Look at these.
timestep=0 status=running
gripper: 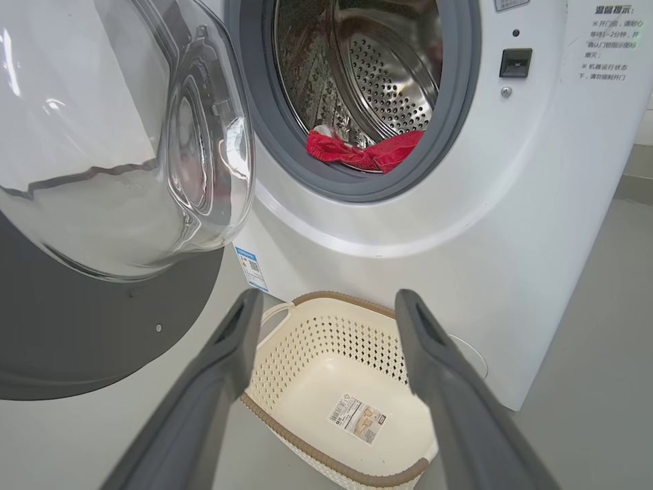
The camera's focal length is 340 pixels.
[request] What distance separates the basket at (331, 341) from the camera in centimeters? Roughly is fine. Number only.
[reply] 63
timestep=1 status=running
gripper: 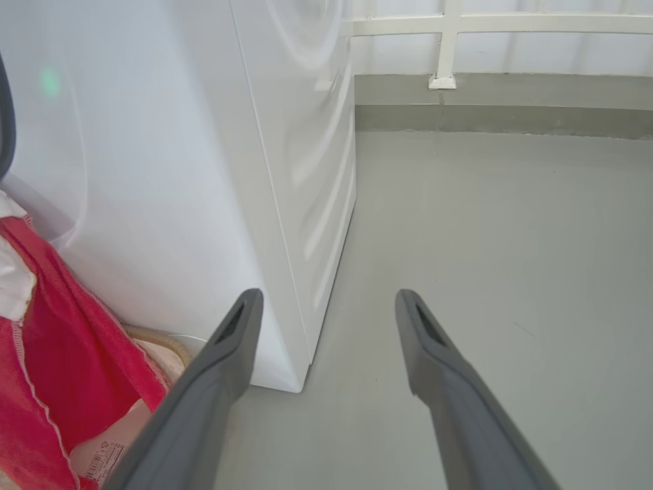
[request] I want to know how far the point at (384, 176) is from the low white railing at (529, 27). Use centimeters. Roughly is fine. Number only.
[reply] 56
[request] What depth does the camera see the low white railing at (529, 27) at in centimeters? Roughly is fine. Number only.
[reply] 90
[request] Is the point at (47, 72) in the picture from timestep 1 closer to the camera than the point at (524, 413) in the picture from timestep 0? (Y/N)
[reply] Y
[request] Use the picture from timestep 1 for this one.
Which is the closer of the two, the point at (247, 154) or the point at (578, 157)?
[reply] point at (247, 154)
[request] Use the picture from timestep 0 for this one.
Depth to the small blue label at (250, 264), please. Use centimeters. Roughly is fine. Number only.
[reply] 75
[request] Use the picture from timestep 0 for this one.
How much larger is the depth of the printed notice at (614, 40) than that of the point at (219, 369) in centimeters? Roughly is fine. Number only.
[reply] 16
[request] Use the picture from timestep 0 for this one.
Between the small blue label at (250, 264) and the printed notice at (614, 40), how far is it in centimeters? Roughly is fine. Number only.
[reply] 66
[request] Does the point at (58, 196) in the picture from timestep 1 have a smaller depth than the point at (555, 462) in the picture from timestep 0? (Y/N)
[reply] Y
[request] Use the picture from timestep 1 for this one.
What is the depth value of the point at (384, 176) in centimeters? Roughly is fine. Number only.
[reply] 84
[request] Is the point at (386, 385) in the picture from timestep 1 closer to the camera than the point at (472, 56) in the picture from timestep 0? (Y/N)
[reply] N
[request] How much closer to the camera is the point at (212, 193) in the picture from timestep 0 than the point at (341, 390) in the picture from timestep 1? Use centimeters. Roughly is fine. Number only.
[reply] 10
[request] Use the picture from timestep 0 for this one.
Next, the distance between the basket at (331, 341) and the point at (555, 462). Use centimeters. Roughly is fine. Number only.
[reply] 38
